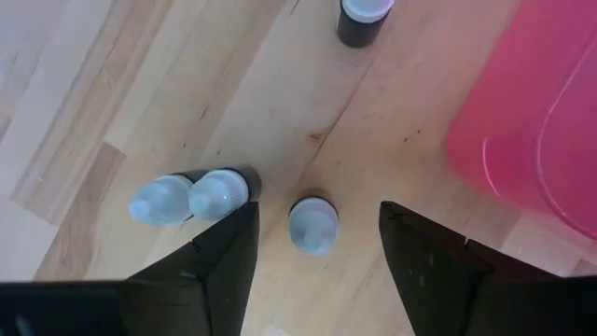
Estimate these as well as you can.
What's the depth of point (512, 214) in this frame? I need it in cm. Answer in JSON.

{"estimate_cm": 13}

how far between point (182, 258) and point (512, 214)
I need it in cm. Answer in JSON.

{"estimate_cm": 13}

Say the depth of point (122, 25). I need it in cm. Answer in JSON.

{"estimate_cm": 14}

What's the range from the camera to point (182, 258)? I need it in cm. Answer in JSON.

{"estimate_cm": 7}

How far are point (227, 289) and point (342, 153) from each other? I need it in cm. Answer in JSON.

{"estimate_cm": 8}

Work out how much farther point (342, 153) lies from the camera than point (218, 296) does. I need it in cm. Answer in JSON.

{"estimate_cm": 7}

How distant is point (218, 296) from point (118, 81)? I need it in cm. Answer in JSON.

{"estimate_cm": 12}

